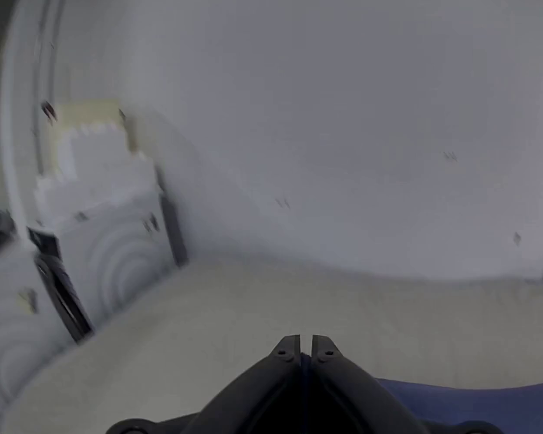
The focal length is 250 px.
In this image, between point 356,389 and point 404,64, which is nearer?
point 356,389

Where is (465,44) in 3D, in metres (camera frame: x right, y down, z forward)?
(0.637, -0.625, 0.530)

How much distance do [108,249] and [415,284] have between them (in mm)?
1147

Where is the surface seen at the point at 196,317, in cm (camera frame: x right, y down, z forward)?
(-21.9, 27.8, 64.3)

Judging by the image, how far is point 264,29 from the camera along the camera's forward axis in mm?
819

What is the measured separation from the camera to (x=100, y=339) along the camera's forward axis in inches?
21.49

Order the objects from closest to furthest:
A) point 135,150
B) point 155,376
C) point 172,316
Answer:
point 155,376 → point 172,316 → point 135,150

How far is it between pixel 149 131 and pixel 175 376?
4.016 feet

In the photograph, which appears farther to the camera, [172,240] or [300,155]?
[172,240]

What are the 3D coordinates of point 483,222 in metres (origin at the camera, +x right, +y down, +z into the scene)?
(0.763, 0.008, 0.672)

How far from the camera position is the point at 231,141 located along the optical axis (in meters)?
1.029

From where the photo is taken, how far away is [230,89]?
95.8 centimetres

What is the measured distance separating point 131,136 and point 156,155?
10.63 inches

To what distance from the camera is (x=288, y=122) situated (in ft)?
2.952

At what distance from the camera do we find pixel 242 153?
1022 millimetres

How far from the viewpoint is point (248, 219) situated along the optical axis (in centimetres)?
110.4

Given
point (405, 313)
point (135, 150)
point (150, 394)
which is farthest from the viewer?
point (135, 150)

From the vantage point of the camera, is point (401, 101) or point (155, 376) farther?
point (401, 101)

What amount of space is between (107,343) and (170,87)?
1.130 metres

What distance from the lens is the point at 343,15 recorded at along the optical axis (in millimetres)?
683

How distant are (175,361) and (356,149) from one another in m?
0.850

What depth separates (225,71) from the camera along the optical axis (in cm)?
94.1

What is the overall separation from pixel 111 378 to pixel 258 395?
24.12 inches
